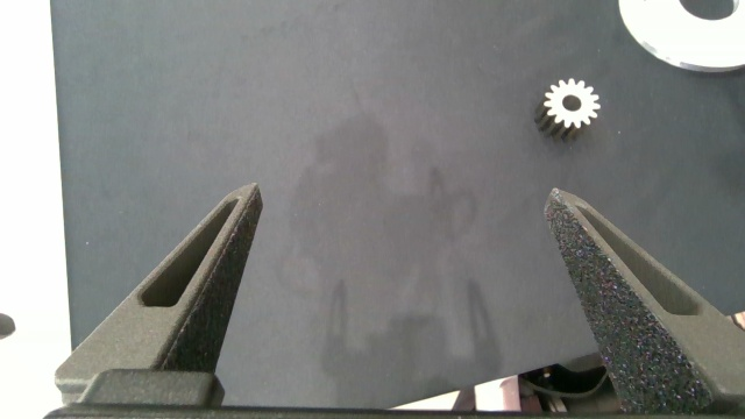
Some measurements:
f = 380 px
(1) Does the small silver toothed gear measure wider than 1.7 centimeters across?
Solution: Yes.
